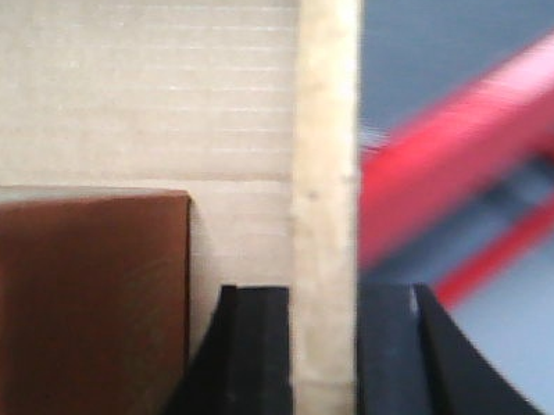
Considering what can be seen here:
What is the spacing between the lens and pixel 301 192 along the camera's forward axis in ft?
0.293

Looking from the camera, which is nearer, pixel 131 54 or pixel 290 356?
pixel 290 356

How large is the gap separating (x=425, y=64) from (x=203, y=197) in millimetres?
347

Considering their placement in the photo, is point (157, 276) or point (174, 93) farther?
point (174, 93)

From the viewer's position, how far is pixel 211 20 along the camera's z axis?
0.262 metres

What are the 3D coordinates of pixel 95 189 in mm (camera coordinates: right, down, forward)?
(-63, -7, 245)

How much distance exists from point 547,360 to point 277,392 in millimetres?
1296

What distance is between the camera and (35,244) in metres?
0.120

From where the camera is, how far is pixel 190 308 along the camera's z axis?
0.249 m

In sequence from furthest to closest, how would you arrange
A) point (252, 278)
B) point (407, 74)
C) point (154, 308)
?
point (407, 74) > point (252, 278) > point (154, 308)

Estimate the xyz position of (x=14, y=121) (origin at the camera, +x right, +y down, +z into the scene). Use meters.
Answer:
(-0.101, -0.034, 0.271)

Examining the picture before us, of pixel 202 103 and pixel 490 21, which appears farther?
pixel 490 21

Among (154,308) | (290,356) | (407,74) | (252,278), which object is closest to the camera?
(290,356)

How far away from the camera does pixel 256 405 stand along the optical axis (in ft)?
0.267

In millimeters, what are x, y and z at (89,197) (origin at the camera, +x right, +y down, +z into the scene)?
(-38, -2, 143)

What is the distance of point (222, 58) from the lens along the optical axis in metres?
0.262

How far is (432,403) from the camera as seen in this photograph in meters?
0.084

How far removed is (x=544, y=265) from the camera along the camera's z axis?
4.212 feet

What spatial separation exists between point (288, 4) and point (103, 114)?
0.271 feet

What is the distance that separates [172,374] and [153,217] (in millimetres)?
63

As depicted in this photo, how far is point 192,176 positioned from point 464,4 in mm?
414

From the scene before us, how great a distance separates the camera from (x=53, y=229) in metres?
0.124
